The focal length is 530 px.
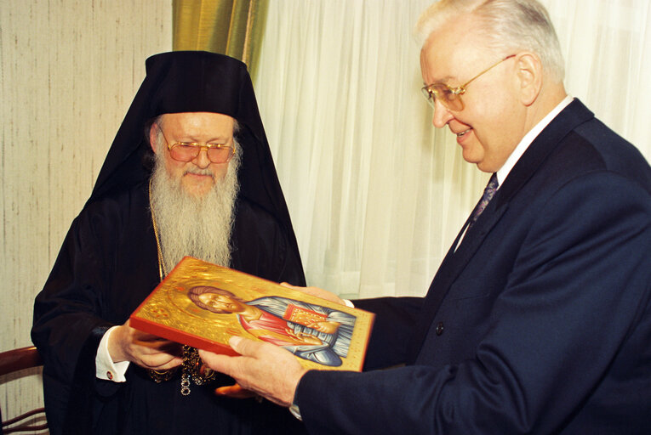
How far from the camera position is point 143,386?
225 cm

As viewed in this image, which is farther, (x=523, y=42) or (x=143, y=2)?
(x=143, y=2)

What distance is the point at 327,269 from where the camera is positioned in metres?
3.44

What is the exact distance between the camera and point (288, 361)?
1.52 metres

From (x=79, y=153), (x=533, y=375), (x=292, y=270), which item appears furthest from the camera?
(x=79, y=153)

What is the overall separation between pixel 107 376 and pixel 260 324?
85cm

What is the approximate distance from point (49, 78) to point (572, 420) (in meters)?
3.19

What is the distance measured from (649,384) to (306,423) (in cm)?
90

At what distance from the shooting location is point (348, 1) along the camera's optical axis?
3248 mm

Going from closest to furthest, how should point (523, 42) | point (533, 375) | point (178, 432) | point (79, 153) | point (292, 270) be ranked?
point (533, 375) < point (523, 42) < point (178, 432) < point (292, 270) < point (79, 153)

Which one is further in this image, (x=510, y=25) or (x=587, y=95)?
(x=587, y=95)

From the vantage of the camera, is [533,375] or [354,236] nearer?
[533,375]

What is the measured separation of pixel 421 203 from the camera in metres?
3.12

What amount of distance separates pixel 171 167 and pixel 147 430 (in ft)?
3.83

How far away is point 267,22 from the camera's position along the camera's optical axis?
11.5 feet

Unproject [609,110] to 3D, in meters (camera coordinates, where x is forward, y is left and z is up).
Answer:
(2.49, -1.33, 0.51)

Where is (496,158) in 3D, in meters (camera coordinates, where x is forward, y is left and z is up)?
(1.72, -0.55, 0.19)

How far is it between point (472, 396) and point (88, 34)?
3100 millimetres

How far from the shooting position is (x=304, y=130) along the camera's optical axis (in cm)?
344

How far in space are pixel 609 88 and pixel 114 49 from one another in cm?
286

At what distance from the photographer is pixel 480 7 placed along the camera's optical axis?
1.65m

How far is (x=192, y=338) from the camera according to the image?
149 cm

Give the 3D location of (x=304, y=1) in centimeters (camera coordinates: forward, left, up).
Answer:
(338, 14, 138)
